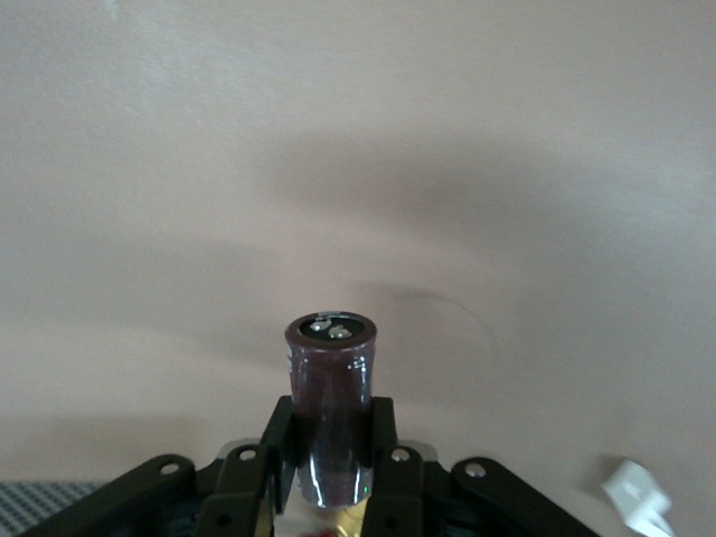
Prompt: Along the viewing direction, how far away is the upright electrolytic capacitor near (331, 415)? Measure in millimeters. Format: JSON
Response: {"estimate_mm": 135}

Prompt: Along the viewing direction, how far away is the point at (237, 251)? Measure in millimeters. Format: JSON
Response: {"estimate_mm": 210}

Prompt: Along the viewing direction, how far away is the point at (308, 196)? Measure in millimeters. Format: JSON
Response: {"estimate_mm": 202}

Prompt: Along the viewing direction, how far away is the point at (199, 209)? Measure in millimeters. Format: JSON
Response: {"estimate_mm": 204}

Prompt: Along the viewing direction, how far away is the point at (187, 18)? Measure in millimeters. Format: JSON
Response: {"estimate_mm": 180}

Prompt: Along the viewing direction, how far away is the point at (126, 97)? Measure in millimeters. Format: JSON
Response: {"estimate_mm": 190}

